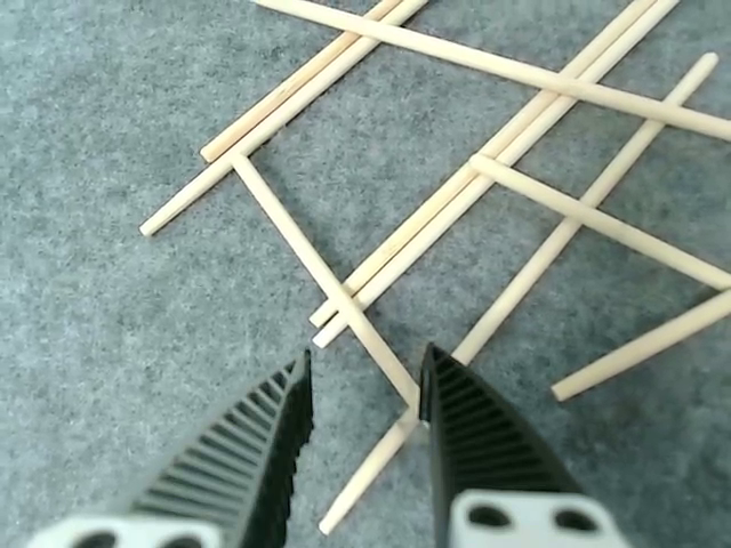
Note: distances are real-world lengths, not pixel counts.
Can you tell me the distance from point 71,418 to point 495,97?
0.18 meters

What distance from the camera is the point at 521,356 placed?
0.522 ft

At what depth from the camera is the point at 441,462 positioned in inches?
3.52

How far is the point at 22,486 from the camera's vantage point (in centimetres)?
16.9

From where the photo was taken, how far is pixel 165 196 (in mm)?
188

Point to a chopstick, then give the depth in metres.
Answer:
(321,268), 0.168 metres

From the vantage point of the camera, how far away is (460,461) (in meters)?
0.09

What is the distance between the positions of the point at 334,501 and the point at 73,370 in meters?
0.10

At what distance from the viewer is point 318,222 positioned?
178 mm

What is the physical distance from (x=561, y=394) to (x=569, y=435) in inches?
0.47

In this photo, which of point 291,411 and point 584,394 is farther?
point 584,394

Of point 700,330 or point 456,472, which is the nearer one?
point 456,472

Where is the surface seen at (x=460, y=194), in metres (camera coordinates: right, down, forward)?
(0.032, -0.027, 0.172)

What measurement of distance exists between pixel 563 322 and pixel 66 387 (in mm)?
165

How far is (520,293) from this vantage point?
0.16 m

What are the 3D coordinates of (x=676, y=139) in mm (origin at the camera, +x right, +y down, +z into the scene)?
(102, -44, 168)

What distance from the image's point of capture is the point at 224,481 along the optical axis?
0.285 feet
